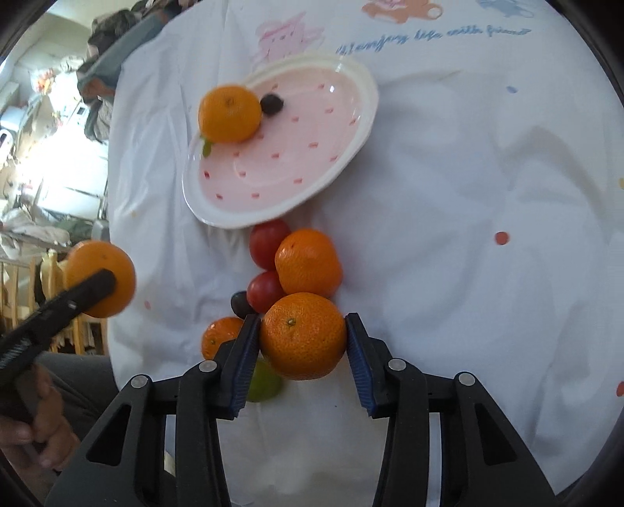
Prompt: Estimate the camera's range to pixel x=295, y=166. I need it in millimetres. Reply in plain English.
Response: The range from the camera to pixel x=295, y=166 is 184 millimetres.

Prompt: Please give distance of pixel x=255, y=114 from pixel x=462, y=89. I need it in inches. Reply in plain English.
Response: Measured in 3D, the distance from pixel x=255, y=114 to pixel x=462, y=89 is 7 inches.

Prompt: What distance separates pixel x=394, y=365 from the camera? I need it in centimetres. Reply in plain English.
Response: The camera is separated from pixel x=394, y=365 by 8 centimetres.

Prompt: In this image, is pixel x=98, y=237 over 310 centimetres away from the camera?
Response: No.

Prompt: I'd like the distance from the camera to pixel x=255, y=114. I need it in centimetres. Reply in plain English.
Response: Pixel x=255, y=114 is at a depth of 19 centimetres.

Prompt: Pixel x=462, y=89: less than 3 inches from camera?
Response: No.

